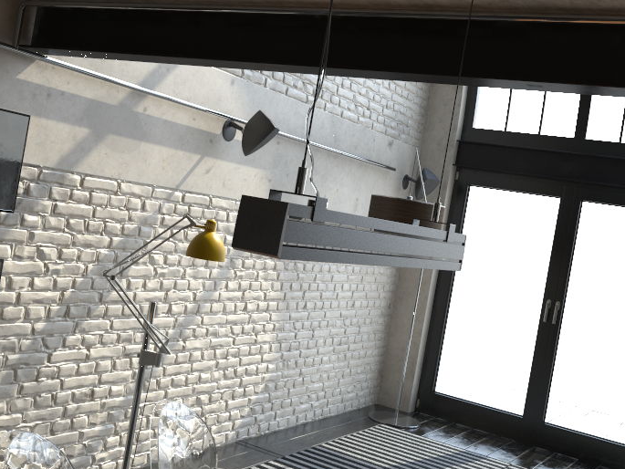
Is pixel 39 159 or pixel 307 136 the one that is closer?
pixel 307 136

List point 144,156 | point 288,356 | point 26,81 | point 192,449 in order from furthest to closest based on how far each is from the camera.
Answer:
1. point 288,356
2. point 144,156
3. point 26,81
4. point 192,449

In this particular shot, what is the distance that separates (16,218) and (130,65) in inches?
41.4

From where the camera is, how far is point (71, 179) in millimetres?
4175

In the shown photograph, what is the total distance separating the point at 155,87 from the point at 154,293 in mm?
1222

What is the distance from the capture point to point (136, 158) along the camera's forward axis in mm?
4547

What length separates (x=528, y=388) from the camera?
7.25m

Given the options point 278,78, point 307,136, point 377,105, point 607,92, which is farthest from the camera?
point 377,105

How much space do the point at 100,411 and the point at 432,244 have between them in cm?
294

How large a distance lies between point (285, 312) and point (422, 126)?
2.61 m

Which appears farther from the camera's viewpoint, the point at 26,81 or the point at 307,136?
the point at 26,81

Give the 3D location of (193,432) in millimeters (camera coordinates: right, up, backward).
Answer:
(-449, -751, -3089)

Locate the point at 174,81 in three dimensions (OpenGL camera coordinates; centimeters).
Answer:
(-80, 89, -470)

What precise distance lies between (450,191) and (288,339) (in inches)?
95.3

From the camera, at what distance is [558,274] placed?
7.18 m

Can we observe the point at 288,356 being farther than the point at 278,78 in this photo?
Yes

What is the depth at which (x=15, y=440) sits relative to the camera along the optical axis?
2383mm

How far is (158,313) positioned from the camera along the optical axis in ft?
16.1

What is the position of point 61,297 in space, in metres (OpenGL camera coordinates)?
(-1.31, -0.33, -4.27)

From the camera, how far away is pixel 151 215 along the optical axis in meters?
4.72

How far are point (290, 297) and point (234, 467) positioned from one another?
1.40 m

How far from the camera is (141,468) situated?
502cm

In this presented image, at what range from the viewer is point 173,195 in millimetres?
4862
